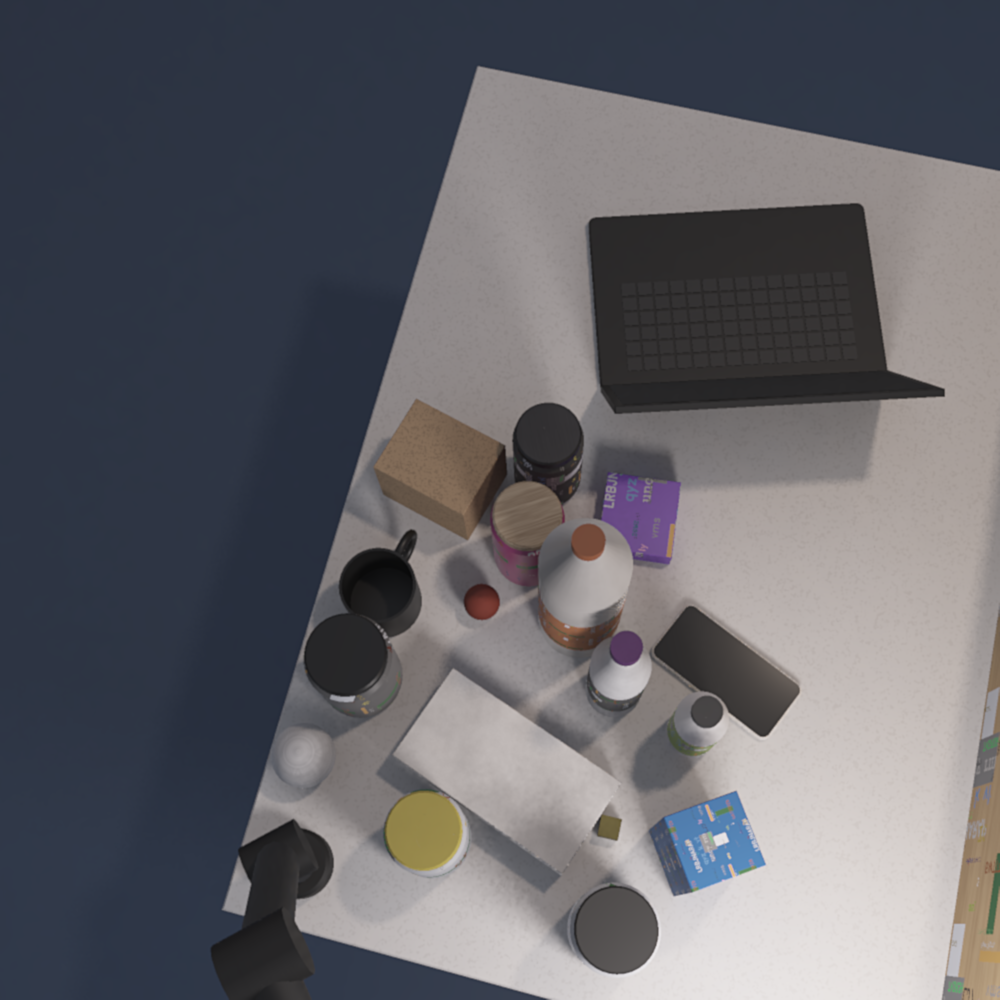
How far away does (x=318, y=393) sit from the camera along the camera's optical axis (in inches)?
95.03

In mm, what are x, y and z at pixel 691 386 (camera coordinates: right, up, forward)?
(210, 125, 1464)

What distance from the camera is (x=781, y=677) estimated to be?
56.12 inches

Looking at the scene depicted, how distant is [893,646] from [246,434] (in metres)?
1.326

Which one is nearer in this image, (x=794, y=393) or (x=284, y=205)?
(x=794, y=393)

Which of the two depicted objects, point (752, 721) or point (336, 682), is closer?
point (336, 682)

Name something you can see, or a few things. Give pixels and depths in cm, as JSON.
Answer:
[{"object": "cube", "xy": [609, 827], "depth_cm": 137.0}, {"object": "bottle", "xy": [618, 674], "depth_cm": 126.3}]

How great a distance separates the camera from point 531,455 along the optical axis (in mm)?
1363

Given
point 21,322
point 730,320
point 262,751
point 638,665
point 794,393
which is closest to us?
point 638,665

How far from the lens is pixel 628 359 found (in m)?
1.537

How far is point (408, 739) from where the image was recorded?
137.7cm

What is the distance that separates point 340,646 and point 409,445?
0.769 ft

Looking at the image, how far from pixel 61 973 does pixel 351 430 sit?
1.014 m

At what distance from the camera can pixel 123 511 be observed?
235.6 cm

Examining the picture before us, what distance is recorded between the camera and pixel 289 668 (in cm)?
226.2

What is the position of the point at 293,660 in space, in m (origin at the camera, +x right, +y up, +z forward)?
(-0.351, -0.273, 2.266)

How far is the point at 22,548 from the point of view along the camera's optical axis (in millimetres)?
2340

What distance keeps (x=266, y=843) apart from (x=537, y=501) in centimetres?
42.0
